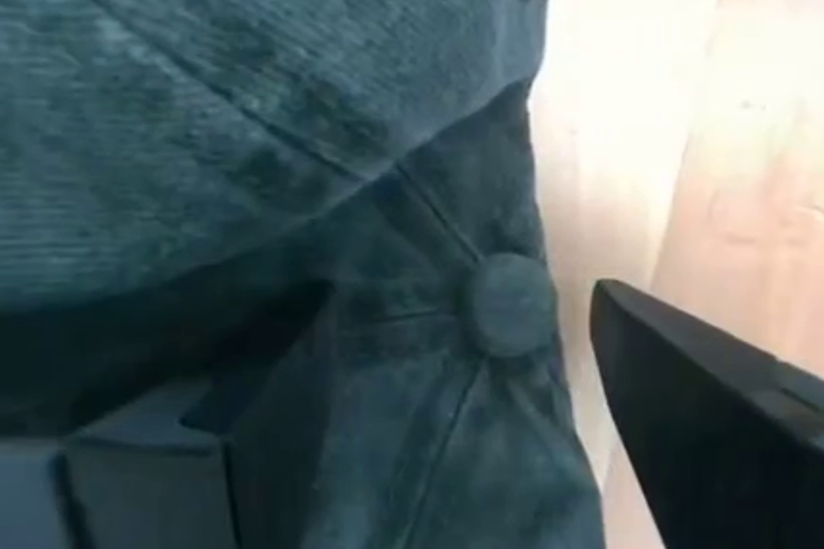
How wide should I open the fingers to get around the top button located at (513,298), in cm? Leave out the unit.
1.6
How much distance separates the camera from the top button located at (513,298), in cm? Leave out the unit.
11.1
